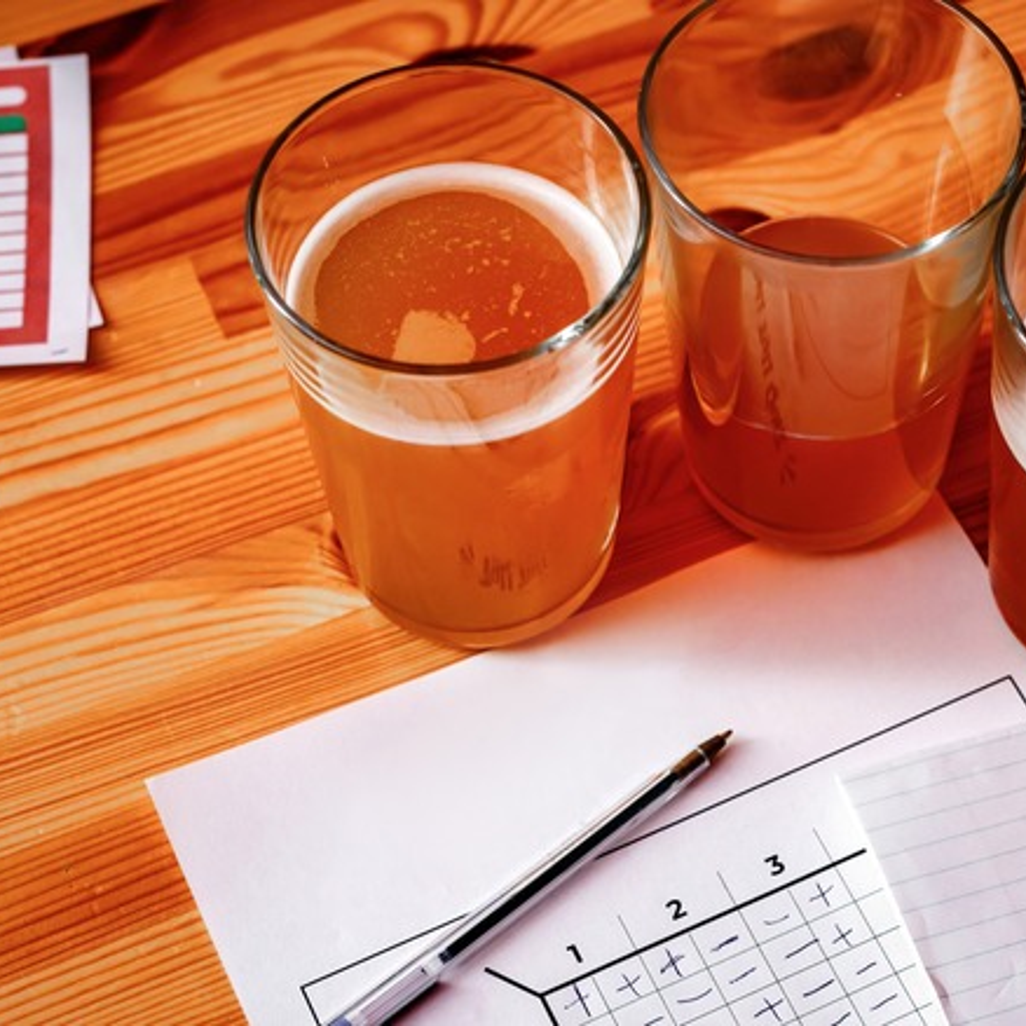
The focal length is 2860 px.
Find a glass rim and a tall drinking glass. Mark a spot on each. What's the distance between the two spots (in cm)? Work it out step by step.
Glass rim: at (467, 366), depth ≈ 57.1 cm
Tall drinking glass: at (457, 336), depth ≈ 60.4 cm
Gap in the image plane ≈ 1.0 cm
Depth gap = 60.4 - 57.1 = 3.3 cm
Total distance = sqrt(gap in the image plane^2 + depth gap^2) = sqrt(1.0^2 + 3.3^2) = 3.4 cm
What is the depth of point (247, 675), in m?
0.653
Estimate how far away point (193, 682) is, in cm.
65.1
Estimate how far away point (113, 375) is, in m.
0.692
